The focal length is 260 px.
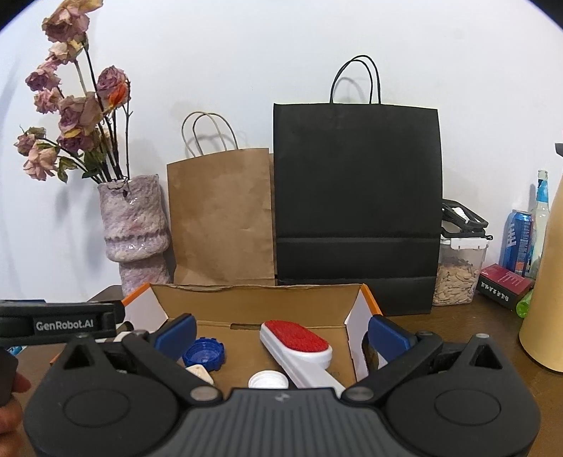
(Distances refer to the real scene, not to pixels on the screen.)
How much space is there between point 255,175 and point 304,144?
101mm

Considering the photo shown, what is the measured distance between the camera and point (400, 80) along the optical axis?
40.8cm

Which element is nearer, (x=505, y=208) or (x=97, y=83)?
(x=97, y=83)

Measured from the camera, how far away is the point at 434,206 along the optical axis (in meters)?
0.339

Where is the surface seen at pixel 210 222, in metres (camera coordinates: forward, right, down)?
(0.434, -0.119, -0.011)

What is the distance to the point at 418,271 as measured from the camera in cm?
36.0

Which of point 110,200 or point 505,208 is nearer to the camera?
point 110,200

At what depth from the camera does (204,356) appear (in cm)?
27.4

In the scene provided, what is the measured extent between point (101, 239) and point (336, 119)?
591 millimetres

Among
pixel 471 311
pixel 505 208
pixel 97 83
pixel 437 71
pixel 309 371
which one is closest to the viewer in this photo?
pixel 309 371

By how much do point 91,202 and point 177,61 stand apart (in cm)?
39.2

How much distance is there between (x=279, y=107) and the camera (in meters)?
0.355

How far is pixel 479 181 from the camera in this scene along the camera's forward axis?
427 mm

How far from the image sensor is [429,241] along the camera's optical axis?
13.74 inches

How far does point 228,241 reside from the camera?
427mm

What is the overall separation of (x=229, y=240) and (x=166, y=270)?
0.166m

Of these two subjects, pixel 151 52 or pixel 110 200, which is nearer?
pixel 110 200

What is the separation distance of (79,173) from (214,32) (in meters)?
0.470

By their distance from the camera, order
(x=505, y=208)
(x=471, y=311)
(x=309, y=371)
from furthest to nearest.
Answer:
(x=505, y=208), (x=471, y=311), (x=309, y=371)

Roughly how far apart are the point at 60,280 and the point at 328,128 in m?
0.860

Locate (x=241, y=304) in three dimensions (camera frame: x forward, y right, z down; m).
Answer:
(0.363, -0.058, 0.108)

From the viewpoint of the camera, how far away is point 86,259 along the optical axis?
1.879 ft

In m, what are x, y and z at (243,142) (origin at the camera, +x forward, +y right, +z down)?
(0.470, -0.070, -0.160)
